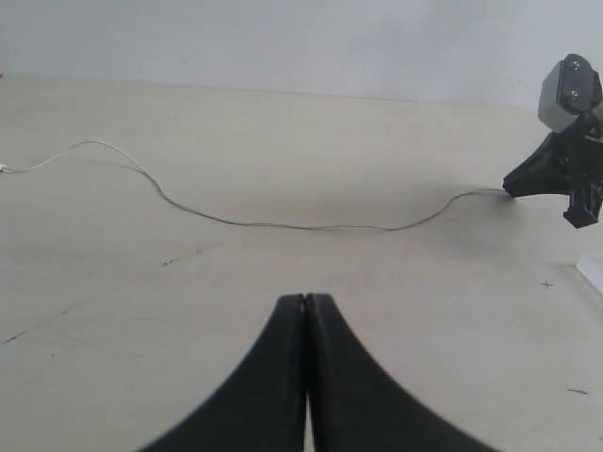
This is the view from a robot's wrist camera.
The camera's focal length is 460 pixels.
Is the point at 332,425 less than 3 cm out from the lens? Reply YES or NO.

NO

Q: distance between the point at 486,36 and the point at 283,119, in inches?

13 in

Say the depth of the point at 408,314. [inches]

14 in

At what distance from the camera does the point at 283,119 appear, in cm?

63 cm

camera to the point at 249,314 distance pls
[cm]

35 cm

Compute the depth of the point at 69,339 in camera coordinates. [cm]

31 cm

